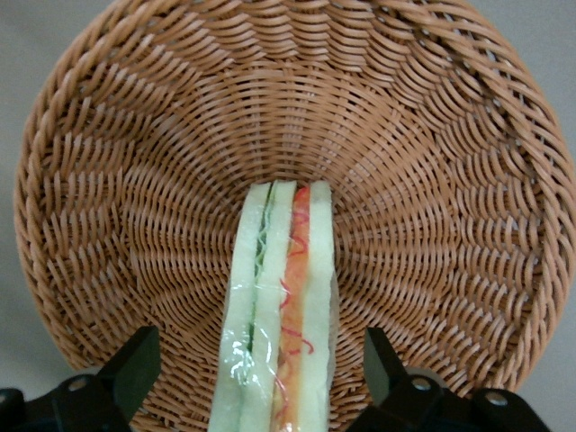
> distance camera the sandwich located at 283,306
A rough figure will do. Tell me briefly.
Estimated at 6 in.
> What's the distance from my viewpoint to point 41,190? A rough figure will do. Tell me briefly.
Approximately 7 in.
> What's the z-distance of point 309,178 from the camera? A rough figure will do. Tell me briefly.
8 in or so.
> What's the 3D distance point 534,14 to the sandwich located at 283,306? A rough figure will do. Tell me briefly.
Looks like 8 in.
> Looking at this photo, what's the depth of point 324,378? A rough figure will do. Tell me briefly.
Somewhere near 6 in.
